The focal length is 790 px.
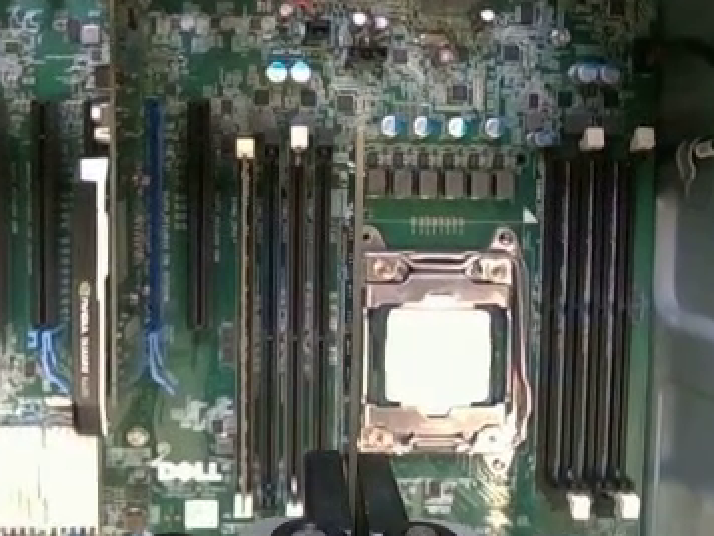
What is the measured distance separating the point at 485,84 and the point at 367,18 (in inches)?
2.18

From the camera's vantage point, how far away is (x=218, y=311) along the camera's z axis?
315 millimetres

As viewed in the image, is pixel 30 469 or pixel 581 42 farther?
pixel 581 42

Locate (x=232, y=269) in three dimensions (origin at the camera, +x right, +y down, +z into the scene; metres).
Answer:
(-0.050, 0.001, 0.314)

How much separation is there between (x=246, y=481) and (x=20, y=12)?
0.208 metres

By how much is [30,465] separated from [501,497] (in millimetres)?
192

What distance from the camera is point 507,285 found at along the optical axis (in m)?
0.324

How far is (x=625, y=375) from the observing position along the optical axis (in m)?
0.336

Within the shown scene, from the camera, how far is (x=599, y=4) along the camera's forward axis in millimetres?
323

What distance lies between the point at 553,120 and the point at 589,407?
0.390ft

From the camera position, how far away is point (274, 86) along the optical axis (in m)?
0.309

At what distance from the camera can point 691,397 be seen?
31.3 centimetres

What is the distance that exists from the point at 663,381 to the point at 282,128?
186 mm

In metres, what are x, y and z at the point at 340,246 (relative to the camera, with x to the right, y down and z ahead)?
(-0.007, -0.009, 0.318)

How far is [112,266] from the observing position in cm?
23.9

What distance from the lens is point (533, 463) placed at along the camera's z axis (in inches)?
13.29

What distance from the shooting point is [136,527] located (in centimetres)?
31.9

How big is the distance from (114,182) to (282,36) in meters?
0.106

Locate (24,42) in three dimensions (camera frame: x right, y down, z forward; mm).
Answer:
(-131, -89, 296)

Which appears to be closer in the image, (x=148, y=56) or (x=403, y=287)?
(x=148, y=56)
